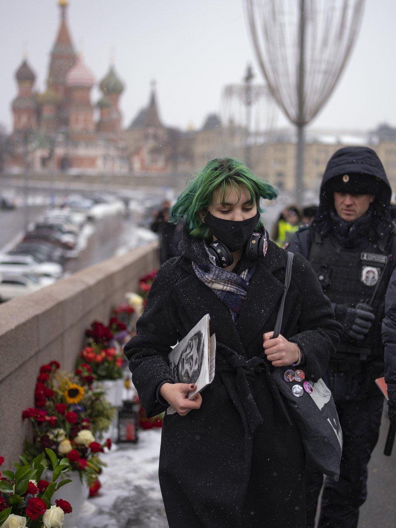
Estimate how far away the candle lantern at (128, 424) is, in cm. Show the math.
Endpoints: (127, 400), (127, 442)
Physical size ≈ 33.2 cm
Size in pixels = 442 − 400 = 42 px
Focal length ≈ 750 px
Depth = focal length × physical size ÷ size in pixels = 750 × 33.2 ÷ 42 = 592.9 cm
